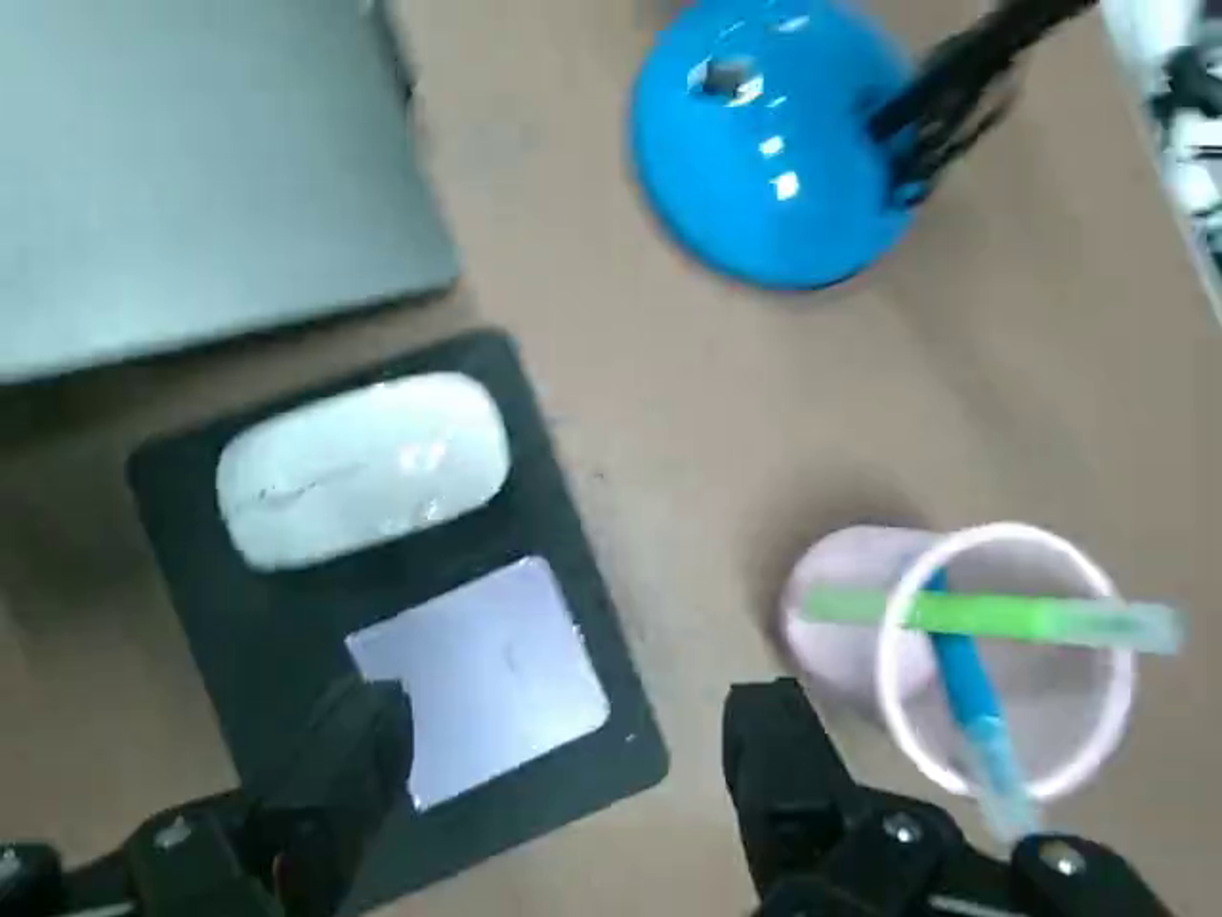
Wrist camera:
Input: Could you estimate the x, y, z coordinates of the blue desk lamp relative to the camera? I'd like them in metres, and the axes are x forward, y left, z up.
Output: (0.305, -0.066, 0.134)
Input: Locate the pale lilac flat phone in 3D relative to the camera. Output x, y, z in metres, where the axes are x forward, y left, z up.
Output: (0.289, 0.050, -0.083)
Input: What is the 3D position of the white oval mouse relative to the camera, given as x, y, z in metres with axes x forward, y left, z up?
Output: (0.264, 0.090, -0.002)
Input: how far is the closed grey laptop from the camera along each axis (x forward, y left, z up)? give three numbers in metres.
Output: (0.233, 0.135, 0.094)
